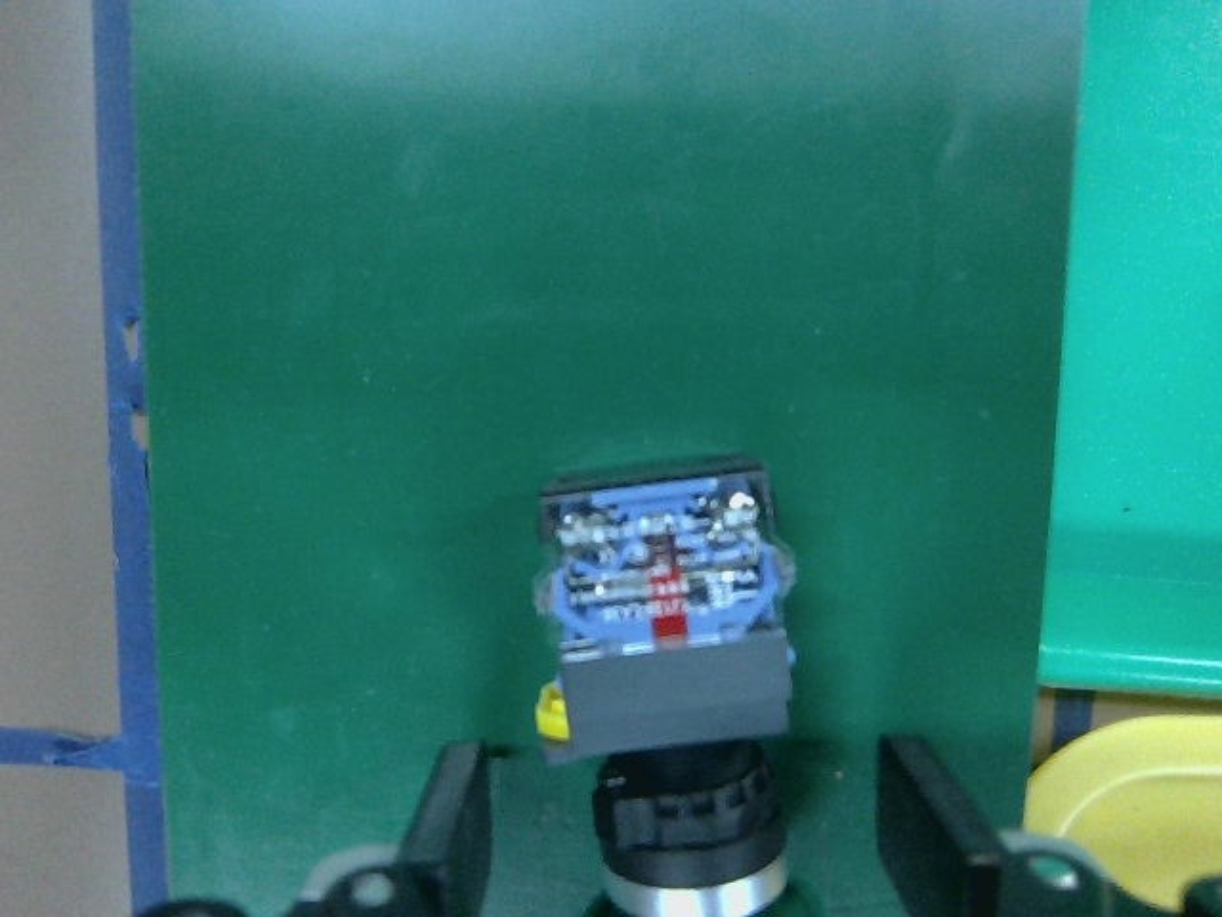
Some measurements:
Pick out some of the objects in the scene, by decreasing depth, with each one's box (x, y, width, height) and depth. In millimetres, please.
yellow plastic bowl: [1025, 716, 197, 193]; 227 mm
green plastic tray: [1041, 0, 181, 695]; 219 mm
black cylindrical knob: [594, 741, 191, 172]; 131 mm
blue electronic device: [537, 458, 257, 302]; 130 mm

